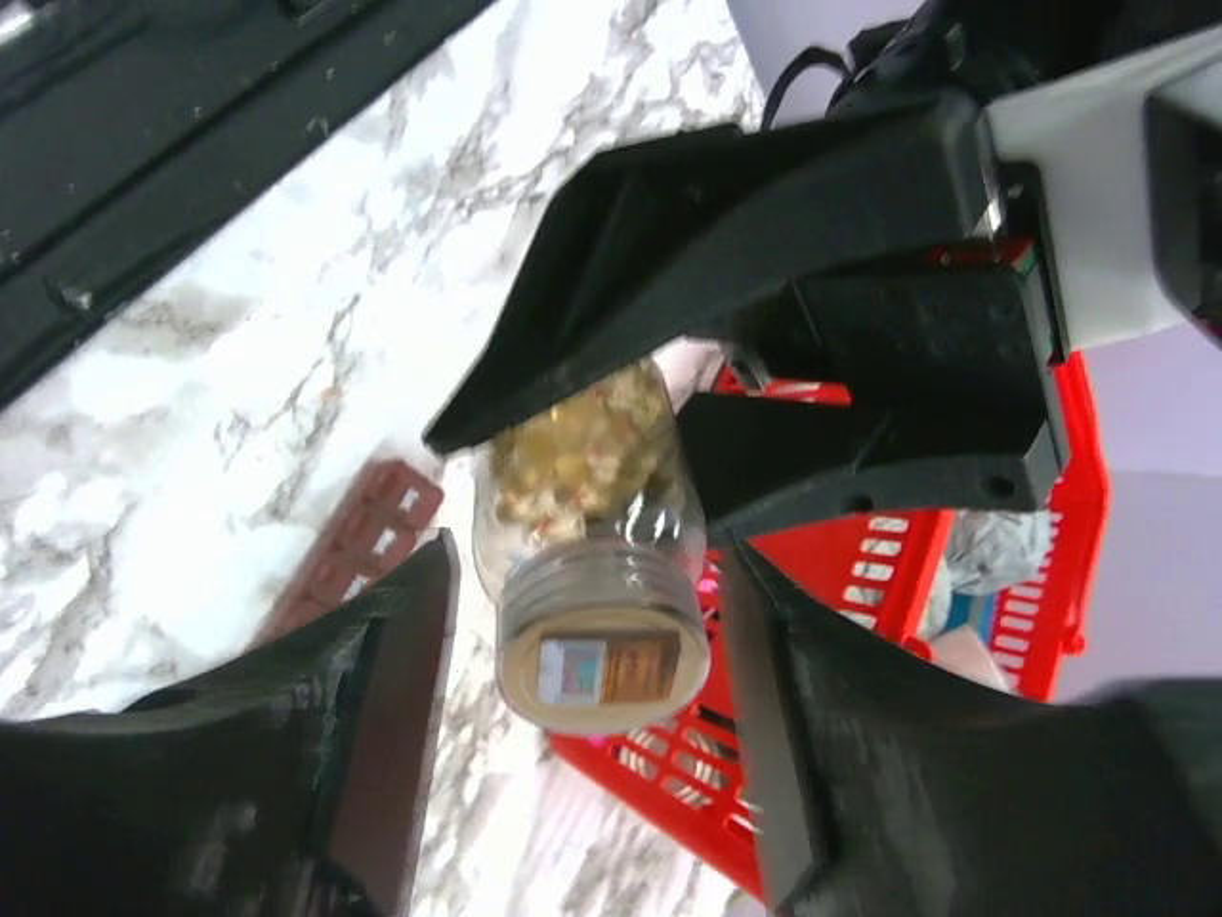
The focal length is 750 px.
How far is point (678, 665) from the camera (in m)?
0.138
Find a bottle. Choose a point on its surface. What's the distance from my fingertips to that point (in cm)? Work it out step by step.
Where the fingertips would meet: pixel (585, 562), depth ≈ 14.9 cm
Bottle: pixel (592, 543), depth ≈ 13.8 cm
Forward = object depth − fingertip depth = 13.8 − 14.9 = -1.1 cm
Right of the fingertips ≈ 0.2 cm
Down from the fingertips ≈ -0.5 cm
Total distance = √(forward² + right² + down²) = √((-1.1)² + 0.2² + (-0.5)²) = 1.2 cm
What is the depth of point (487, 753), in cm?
49.2
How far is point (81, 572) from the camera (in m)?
0.322
